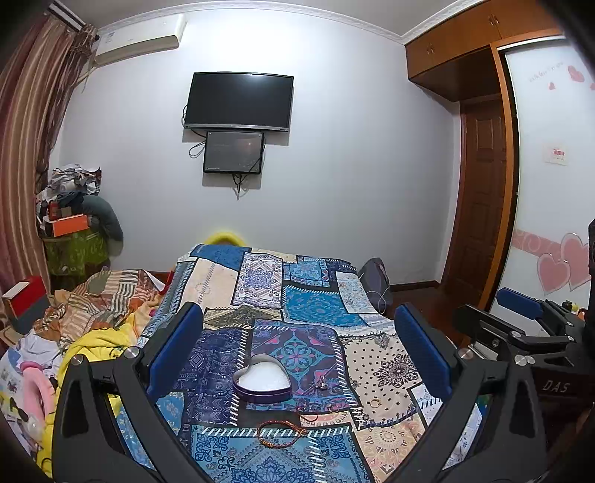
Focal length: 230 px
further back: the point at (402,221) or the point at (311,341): The point at (402,221)
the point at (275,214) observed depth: 165 centimetres
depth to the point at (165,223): 149 centimetres
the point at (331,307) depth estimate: 79 centimetres
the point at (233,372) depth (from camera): 37 centimetres
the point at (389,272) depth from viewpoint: 200 centimetres
